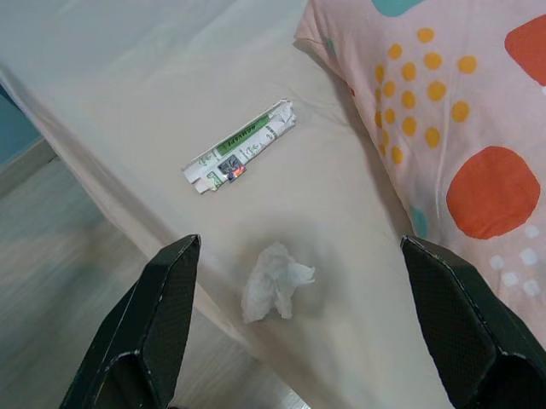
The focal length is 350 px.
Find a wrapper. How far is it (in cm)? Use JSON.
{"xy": [240, 146], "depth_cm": 39.9}
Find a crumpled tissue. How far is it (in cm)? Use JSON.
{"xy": [275, 290], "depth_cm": 31.8}
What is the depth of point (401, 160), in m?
0.294
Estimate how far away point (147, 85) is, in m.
0.470
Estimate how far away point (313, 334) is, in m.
0.315
